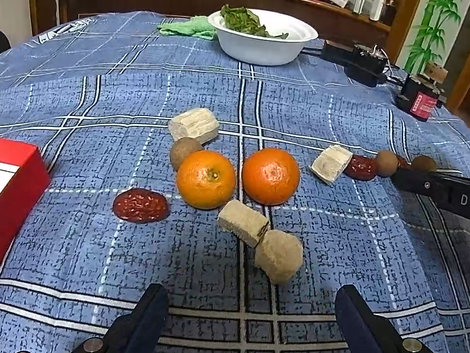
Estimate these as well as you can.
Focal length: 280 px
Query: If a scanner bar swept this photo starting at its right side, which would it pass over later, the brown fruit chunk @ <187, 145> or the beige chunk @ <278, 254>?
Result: the brown fruit chunk
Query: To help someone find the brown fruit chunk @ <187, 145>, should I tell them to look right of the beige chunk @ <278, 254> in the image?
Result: no
